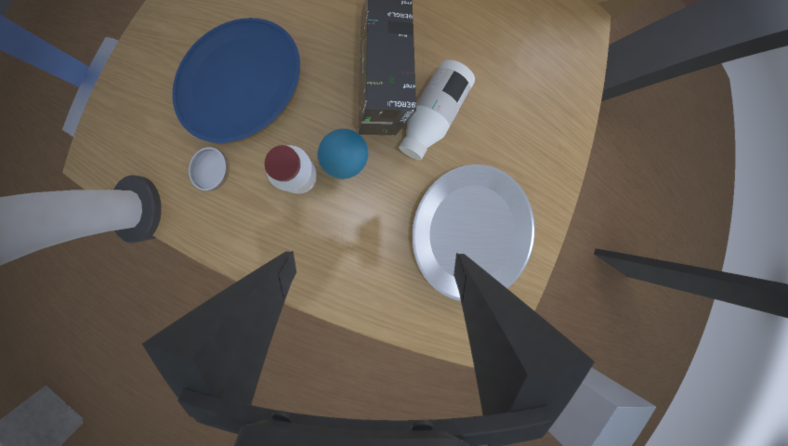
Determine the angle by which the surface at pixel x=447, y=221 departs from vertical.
Around 90°

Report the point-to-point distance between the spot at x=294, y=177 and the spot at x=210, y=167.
Around 16.2 cm

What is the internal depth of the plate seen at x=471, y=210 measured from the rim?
Around 1.4 cm

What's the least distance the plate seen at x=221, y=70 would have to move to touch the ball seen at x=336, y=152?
Around 6.5 cm

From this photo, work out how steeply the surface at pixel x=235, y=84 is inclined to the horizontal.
Around 0°

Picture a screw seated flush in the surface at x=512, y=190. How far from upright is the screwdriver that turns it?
Around 29°

